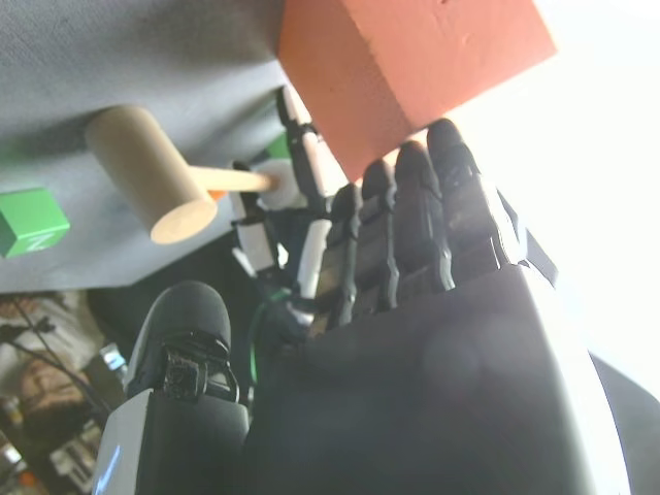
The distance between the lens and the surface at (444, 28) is 6.5 inches.
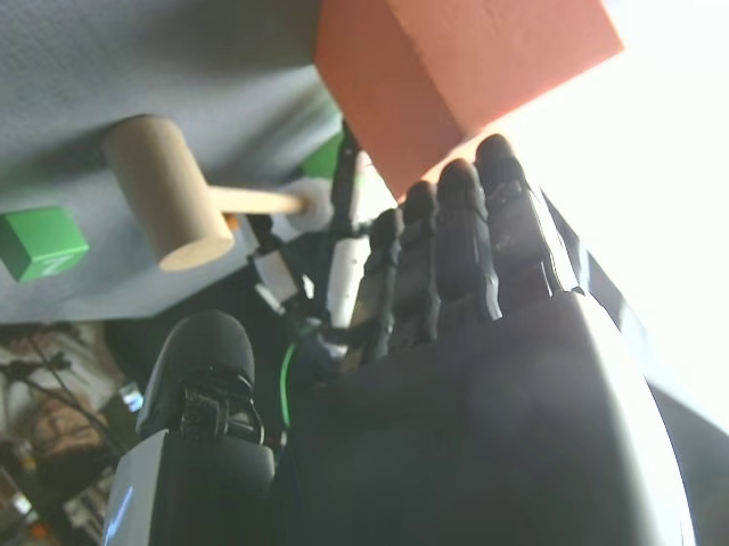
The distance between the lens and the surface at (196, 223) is 7.6 inches.
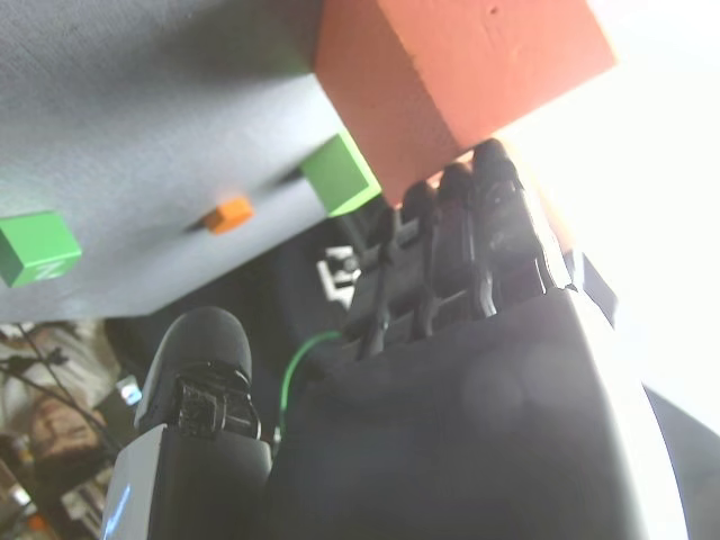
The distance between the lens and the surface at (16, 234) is 7.9 inches.
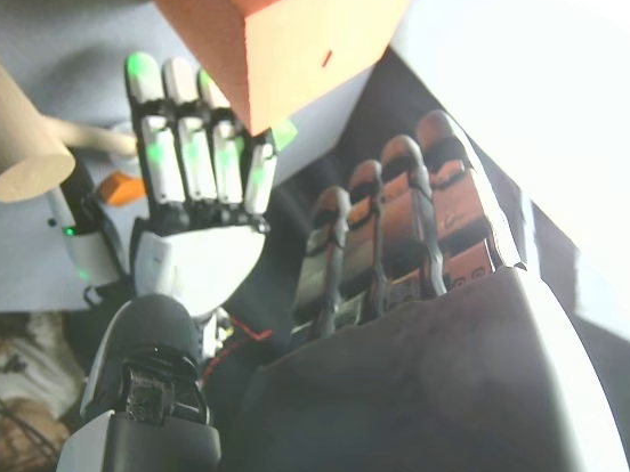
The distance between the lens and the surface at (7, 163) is 7.3 inches.
